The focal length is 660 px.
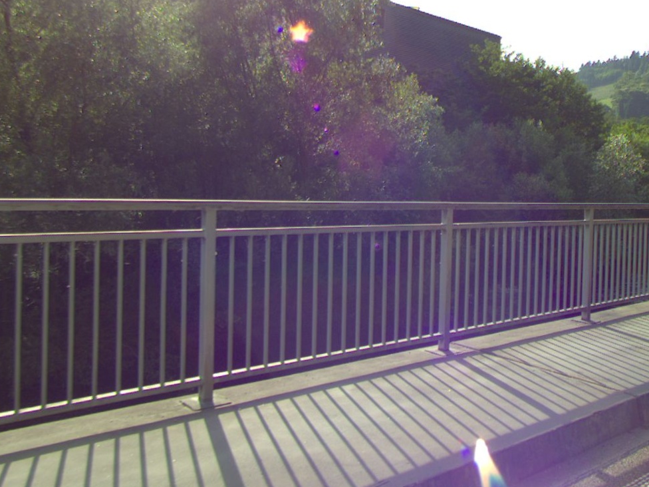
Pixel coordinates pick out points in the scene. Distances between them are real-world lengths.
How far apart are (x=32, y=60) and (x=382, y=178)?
1506cm

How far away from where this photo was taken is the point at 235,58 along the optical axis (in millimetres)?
24353

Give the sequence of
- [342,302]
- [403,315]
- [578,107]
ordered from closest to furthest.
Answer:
[403,315], [342,302], [578,107]

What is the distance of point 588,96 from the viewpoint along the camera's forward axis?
2029 inches

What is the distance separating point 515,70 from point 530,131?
12.4 metres

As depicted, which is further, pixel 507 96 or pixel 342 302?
pixel 507 96

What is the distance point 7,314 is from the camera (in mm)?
22782

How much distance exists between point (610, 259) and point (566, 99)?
4673 cm

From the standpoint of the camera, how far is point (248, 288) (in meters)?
25.6

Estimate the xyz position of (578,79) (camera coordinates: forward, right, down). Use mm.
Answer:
(51513, 20536, -12687)

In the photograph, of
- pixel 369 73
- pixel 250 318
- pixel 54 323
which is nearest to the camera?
pixel 54 323

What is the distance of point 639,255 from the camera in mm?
7491

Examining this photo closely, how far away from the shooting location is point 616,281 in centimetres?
726

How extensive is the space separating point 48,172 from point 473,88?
35113mm

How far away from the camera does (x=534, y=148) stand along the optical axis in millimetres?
37492

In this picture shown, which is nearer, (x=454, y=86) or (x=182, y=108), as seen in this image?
(x=182, y=108)

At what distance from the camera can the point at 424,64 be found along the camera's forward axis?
169 feet

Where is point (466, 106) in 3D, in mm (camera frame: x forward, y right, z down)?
(43617, 9604, -8844)

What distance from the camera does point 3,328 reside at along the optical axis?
22.2 metres

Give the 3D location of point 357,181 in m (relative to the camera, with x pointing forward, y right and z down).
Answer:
(24.75, 1.26, -2.25)

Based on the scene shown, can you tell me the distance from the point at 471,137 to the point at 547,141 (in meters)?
4.33

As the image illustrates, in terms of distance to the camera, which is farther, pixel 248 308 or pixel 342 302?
pixel 342 302

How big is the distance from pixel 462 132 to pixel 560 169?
7.02 metres
